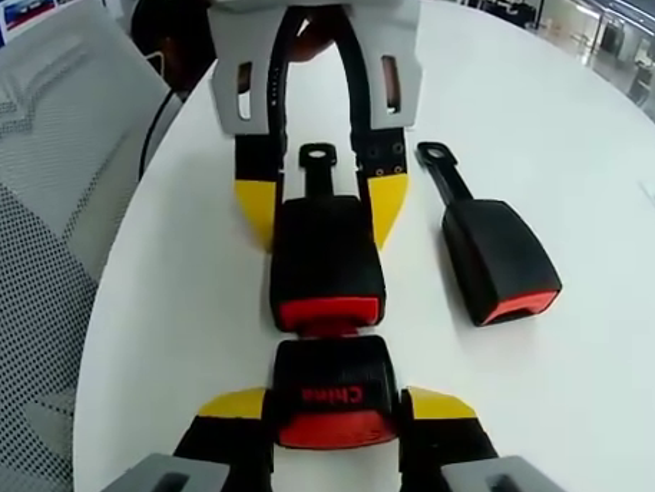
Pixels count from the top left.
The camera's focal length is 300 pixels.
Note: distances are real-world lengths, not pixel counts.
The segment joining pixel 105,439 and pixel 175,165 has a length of 22 centimeters.
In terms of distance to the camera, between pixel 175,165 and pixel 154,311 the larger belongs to pixel 175,165.
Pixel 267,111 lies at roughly 12 centimeters from the camera.
